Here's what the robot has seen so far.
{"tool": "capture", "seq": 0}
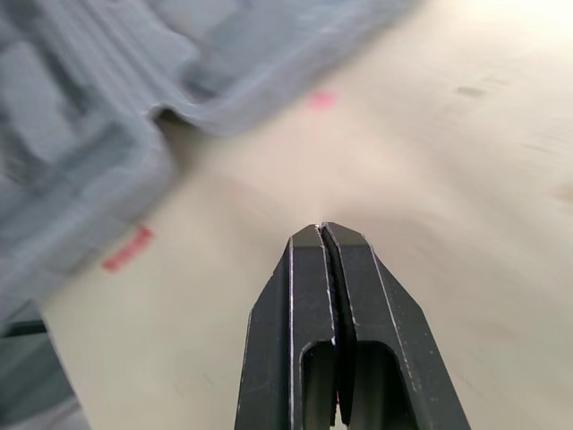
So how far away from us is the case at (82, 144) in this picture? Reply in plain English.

I'd estimate 119 mm.

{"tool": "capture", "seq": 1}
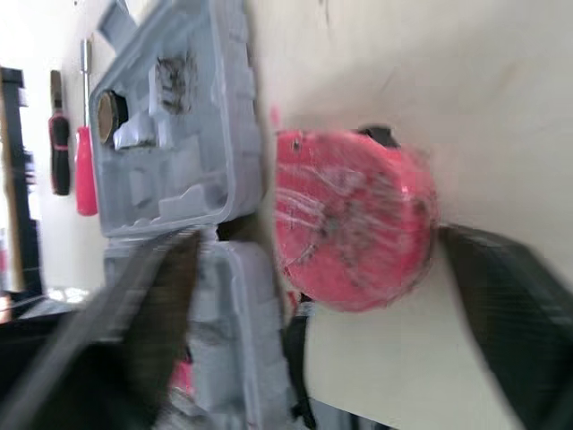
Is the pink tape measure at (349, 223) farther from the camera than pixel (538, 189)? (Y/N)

Y

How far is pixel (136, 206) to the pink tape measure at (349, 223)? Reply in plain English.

approx 199 mm

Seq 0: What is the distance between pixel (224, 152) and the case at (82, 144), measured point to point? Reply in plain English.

Best guess: 49 mm.

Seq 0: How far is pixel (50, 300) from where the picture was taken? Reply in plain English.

Pixel (50, 300) sits about 116 mm away.

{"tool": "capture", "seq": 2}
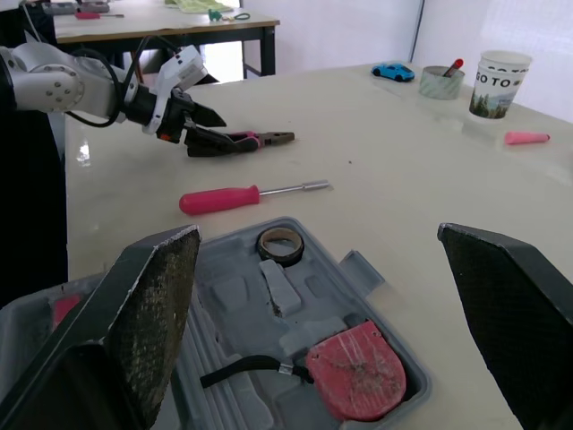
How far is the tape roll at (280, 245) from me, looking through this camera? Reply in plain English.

Depth: 326 mm.

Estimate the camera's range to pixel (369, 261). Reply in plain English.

Depth: 322 mm.

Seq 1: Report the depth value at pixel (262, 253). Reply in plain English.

149 mm, roughly.

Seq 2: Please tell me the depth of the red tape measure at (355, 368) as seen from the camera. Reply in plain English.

The camera is 224 mm from the red tape measure at (355, 368).

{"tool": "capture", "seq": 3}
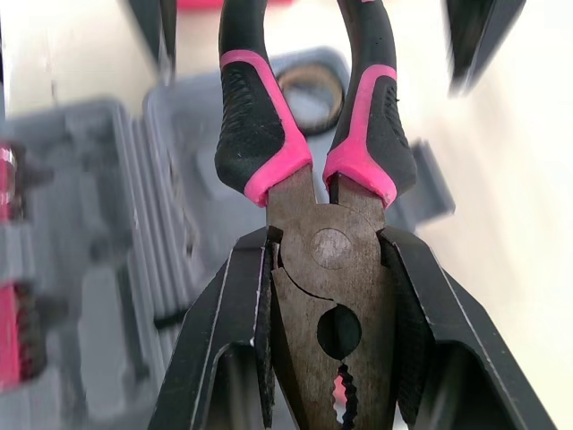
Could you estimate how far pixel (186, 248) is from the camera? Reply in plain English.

Looks like 166 mm.

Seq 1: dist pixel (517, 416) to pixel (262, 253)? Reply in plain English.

roughly 101 mm

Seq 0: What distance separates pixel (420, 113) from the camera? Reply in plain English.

I'd estimate 109 mm.

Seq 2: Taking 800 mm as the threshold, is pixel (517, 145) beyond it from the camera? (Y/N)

N

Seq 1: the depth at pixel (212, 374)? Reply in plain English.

Around 168 mm.

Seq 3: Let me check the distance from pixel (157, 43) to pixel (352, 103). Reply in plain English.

I get 54 mm.

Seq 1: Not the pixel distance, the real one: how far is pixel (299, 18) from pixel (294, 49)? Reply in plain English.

I get 11 mm.

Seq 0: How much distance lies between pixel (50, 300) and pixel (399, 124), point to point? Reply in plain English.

They're about 128 mm apart.

